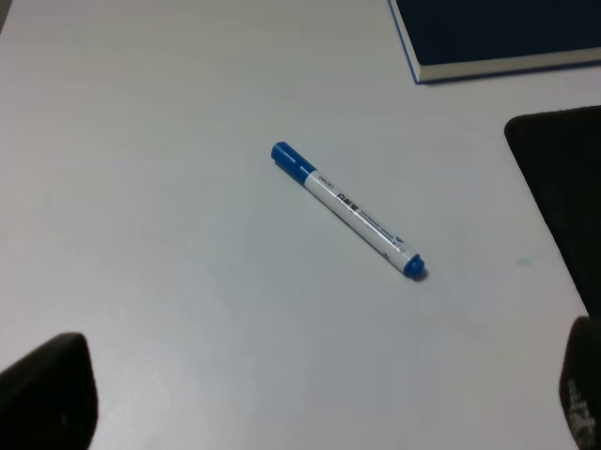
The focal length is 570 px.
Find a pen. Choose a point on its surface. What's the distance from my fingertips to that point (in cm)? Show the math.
Where the fingertips would meet: at (321, 366), depth ≈ 12.4 cm
Pen: at (370, 229), depth ≈ 37.7 cm
Ahead = object depth - fingertip depth = 37.7 - 12.4 = 25.3 cm
Right of the fingertips ≈ 3.9 cm
Down from the fingertips ≈ -3.0 cm
Distance = √(ahead² + right² + down²) = √(25.3² + 3.9² + (-3.0)²) = 25.8 cm
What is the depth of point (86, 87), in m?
0.456
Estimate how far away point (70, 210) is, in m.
0.395
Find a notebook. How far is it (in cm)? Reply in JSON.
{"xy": [454, 39], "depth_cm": 47.6}
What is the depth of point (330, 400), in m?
0.330
